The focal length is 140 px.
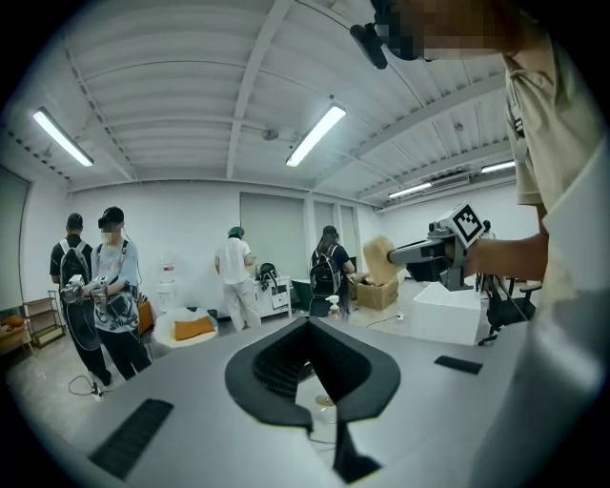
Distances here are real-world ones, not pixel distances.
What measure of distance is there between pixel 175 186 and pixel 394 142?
397.8 centimetres

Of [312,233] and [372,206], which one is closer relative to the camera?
[312,233]

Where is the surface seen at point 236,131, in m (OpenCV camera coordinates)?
(-0.824, -1.372, 1.373)

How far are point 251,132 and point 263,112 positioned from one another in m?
0.384

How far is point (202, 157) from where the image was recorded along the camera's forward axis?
1882 mm

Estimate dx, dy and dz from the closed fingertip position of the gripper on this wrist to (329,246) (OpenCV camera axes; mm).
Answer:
(270, -20, 1475)

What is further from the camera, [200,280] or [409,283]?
[409,283]

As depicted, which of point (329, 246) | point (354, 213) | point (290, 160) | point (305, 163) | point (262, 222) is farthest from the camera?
point (354, 213)

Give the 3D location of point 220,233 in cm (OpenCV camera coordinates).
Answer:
(-159.0, -19.7, 247.2)

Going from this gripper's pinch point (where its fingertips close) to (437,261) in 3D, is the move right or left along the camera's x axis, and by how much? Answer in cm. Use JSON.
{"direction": "right", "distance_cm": 24.9}

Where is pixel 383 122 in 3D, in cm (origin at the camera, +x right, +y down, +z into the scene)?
(110.8, -170.0, 148.6)

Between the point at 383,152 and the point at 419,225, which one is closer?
the point at 383,152

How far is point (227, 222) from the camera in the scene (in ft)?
8.406

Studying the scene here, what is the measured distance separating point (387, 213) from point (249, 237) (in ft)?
15.323

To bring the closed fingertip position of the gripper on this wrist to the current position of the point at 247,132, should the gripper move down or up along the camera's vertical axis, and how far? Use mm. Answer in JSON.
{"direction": "up", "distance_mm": 1581}

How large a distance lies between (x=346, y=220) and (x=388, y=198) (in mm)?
1827

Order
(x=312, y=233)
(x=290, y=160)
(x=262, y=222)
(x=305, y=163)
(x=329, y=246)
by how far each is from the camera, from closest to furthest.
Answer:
(x=329, y=246) < (x=290, y=160) < (x=305, y=163) < (x=262, y=222) < (x=312, y=233)

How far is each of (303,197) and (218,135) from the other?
7.684 feet

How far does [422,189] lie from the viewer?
3221 millimetres

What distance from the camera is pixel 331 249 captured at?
5.113 ft

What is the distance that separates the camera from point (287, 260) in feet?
10.657

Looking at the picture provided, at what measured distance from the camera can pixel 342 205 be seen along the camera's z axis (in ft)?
13.589

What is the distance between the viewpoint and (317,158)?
2400mm

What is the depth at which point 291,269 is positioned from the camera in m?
3.275

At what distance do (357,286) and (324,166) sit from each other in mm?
2553

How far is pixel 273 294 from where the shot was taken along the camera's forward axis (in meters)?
2.366

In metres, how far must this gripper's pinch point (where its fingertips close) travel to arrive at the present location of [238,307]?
2.157
